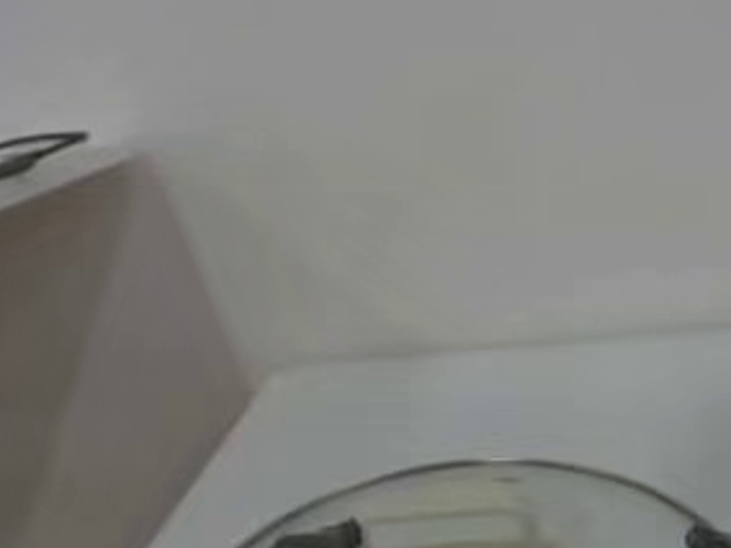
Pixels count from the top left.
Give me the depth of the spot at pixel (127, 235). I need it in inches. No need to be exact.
It's about 29 in away.
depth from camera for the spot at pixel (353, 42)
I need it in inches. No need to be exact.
It's 26 in away.
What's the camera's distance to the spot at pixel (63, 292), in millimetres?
Roughly 770 mm from the viewpoint.
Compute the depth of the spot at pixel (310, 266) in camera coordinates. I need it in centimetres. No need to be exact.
Looks like 72 cm.
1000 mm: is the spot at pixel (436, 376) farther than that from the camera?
No.
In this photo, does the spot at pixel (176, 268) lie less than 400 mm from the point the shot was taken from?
No.
